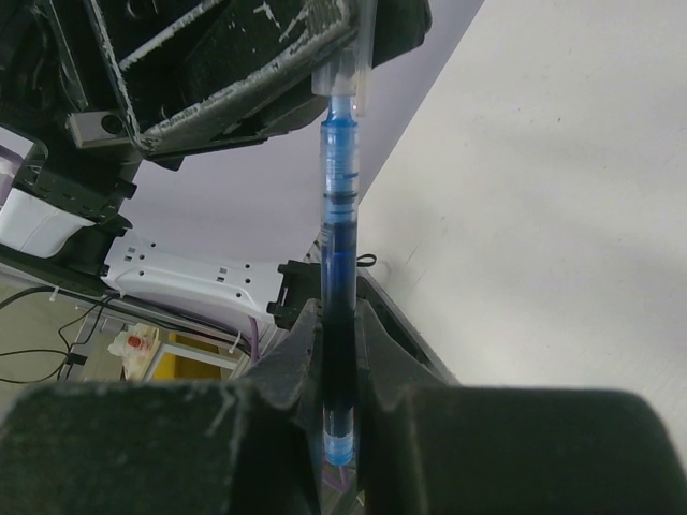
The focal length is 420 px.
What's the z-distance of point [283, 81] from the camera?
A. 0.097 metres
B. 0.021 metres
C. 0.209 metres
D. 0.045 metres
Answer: A
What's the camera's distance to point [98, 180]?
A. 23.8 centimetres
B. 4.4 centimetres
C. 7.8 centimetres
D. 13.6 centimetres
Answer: A
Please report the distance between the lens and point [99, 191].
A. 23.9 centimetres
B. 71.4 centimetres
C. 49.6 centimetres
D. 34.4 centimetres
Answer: A
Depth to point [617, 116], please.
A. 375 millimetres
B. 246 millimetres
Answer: A
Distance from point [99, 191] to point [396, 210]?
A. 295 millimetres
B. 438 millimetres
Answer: B
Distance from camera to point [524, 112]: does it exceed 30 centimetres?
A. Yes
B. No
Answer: A
